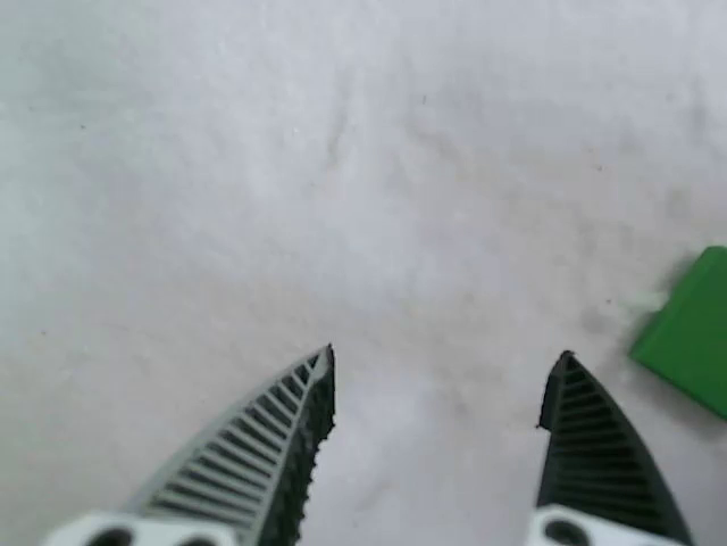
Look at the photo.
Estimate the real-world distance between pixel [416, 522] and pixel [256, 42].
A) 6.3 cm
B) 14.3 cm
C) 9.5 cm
B
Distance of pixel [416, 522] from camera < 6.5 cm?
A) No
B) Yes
A
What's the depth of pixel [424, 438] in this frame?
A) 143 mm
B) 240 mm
A
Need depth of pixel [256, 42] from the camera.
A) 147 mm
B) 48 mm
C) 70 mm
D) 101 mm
A
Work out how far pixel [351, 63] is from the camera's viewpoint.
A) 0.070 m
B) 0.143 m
B
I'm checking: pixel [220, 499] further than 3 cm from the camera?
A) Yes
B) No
A
